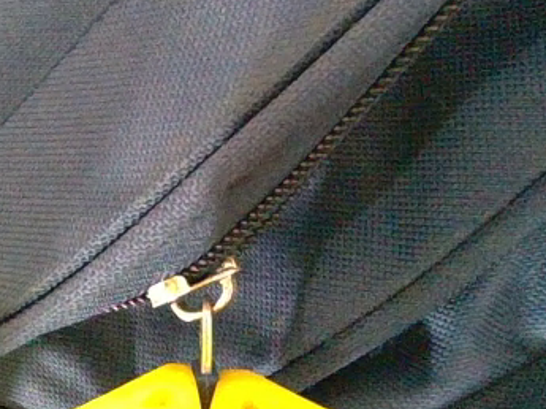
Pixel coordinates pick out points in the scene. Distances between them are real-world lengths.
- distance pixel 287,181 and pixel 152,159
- 2.1 centimeters
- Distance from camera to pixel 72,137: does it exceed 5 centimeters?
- yes
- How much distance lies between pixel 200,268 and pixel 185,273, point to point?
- 0.2 centimeters
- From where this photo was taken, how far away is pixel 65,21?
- 9.7 centimeters
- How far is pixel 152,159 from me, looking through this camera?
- 9.3 centimeters
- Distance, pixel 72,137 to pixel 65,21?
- 1.9 centimeters
